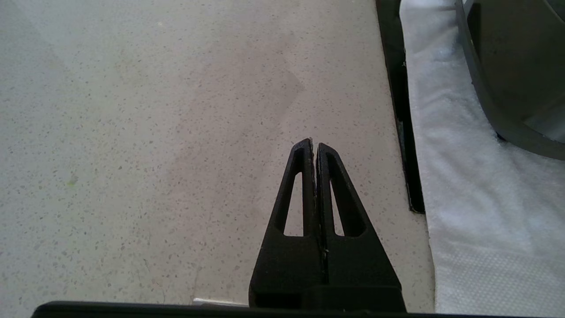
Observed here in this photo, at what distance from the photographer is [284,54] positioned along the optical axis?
15.98 inches

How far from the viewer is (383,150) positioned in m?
0.334

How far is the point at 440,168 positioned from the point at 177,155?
0.295m

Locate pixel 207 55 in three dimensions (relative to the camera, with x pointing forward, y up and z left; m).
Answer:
(0.395, 0.148, 0.106)

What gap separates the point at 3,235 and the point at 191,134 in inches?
7.71

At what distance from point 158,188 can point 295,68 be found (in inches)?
9.17

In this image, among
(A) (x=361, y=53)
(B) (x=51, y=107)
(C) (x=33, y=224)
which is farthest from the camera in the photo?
(A) (x=361, y=53)

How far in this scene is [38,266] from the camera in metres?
0.254

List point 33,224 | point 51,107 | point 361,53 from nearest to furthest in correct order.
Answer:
point 33,224
point 51,107
point 361,53

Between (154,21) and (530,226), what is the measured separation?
21.51 inches

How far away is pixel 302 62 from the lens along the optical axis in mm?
400

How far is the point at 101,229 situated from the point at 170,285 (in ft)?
0.290

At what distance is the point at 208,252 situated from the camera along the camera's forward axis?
0.873 feet

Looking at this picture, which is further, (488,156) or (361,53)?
(361,53)

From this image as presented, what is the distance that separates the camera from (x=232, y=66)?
387 millimetres

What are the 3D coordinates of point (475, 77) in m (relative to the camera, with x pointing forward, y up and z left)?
(0.334, 0.100, -0.223)

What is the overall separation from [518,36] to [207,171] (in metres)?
0.343

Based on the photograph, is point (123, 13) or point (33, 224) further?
point (123, 13)

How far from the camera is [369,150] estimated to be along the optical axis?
1.091 feet

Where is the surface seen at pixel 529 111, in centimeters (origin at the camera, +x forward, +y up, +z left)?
(29.7, 5.3, -25.5)

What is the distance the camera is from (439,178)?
32.0 cm

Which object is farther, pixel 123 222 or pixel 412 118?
pixel 412 118

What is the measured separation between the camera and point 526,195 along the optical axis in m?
0.315
